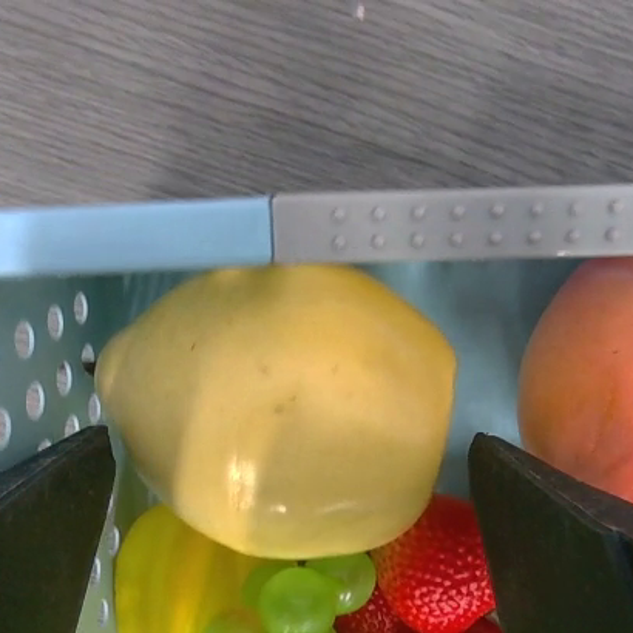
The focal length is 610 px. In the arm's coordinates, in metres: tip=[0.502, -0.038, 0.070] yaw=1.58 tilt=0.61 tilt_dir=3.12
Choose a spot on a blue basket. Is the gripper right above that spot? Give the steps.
Blue basket: at (82, 247)
Spot straight below the gripper: (289, 442)
Error right in the image ≈ -0.035 m
Error up in the image ≈ 0.049 m
Image right, in the arm's axes = (cos(yaw), sin(yaw)) = (cos(1.58), sin(1.58)) = (-0.009, 1.000)
Image up, in the arm's axes = (-sin(yaw), cos(yaw)) = (-1.000, -0.009)
Move = error right * image right + error up * image up = -0.035 * (-0.009, 1.000) + 0.049 * (-1.000, -0.009) = (-0.049, -0.035) m
Target = tip + move = (0.502, -0.038) + (-0.049, -0.035) = (0.453, -0.073) m
Distance to move = sqrt((-0.049)^2 + (-0.035)^2) = 0.060 m
Lined up (within 0.02 m)? 0.060 >= 0.02, so no
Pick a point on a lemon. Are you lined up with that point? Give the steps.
Lemon: at (275, 402)
Spot straight below the gripper: (289, 442)
Error right in the image ≈ -0.003 m
Error up in the image ≈ 0.019 m
Image right, in the arm's axes = (cos(yaw), sin(yaw)) = (cos(1.58), sin(1.58)) = (-0.009, 1.000)
Image up, in the arm's axes = (-sin(yaw), cos(yaw)) = (-1.000, -0.009)
Move = error right * image right + error up * image up = -0.003 * (-0.009, 1.000) + 0.019 * (-1.000, -0.009) = (-0.019, -0.003) m
Target = tip + move = (0.502, -0.038) + (-0.019, -0.003) = (0.483, -0.041) m
Distance to move = sqrt((-0.019)^2 + (-0.003)^2) = 0.019 m
Lined up (within 0.02 m)? 0.019 < 0.02, so yes
